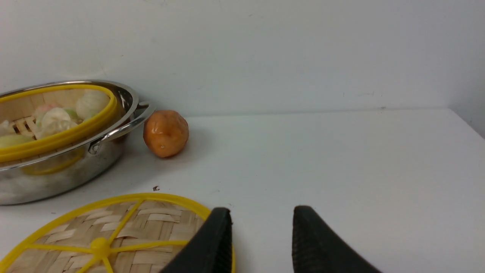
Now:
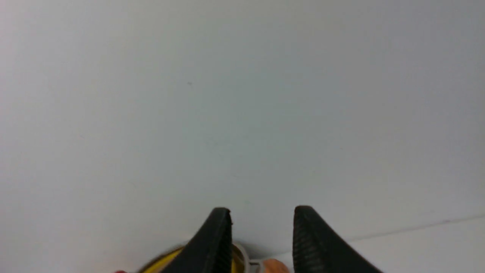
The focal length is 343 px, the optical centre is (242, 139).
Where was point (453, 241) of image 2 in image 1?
[396, 126]
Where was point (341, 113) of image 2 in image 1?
out of view
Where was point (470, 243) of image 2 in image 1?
[415, 130]
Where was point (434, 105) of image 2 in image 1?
out of view
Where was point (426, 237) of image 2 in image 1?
[365, 119]
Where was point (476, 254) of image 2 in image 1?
[421, 140]
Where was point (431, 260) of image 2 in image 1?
[367, 140]
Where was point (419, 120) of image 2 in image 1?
out of view
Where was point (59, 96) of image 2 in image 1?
out of view
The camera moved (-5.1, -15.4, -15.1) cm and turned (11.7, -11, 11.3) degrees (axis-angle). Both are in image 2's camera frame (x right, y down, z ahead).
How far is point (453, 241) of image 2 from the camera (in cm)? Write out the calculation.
In image 1: (396, 126)
Lens distortion: small
With the camera's turn undone = (396, 126) rotated by (-11.7, 11, -11.3) degrees = (485, 158)
Shift in y = 158 − 241 = -83 px
Pixels from centre = 158 − 139 = 19 px
Depth = (focal length × move down − pixels from centre × move ahead) / shift = (343 × (-15.4) − 19 × (-15.1)) / (-83) = (-5282.2 − (-286.9)) / (-83) = -4995.3 / (-83) = 60.2 cm
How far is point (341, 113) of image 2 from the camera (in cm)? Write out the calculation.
In image 1: out of view, so can't triangulate
Depth by eye ≈ 59.8 cm
